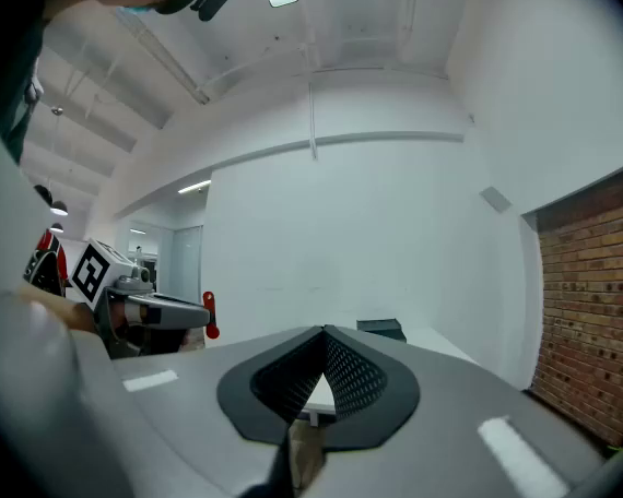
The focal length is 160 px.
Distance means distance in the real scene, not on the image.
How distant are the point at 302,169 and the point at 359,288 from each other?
92.3 centimetres

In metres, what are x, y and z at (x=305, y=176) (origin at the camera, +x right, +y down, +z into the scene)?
(-0.049, -0.524, 1.140)

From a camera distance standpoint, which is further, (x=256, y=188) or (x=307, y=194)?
(x=256, y=188)

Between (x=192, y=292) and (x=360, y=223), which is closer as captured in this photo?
(x=360, y=223)

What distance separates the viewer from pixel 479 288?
0.747 meters

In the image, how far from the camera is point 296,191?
114.0 centimetres

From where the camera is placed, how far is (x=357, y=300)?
94.7cm

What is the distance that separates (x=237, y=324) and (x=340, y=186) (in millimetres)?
1234

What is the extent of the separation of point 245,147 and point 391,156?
3.907 feet

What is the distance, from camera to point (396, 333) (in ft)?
2.335

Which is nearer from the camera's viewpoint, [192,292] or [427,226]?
[427,226]

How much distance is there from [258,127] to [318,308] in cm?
159.3

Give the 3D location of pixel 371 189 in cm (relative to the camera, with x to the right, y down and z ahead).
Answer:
(38.9, -39.6, 101.3)

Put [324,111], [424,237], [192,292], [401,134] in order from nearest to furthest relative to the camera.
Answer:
1. [424,237]
2. [401,134]
3. [324,111]
4. [192,292]

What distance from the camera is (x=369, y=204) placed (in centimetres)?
100.3

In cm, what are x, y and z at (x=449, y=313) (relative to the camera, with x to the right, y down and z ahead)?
(84.4, 40.9, 78.5)

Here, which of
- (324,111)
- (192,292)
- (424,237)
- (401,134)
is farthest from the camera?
(192,292)

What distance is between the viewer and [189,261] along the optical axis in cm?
237.5

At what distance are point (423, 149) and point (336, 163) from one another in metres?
0.675

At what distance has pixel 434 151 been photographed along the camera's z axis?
92.8cm

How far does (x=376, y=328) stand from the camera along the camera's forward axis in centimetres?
79.7

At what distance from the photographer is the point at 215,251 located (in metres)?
1.251

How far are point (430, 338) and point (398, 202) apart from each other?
0.824m
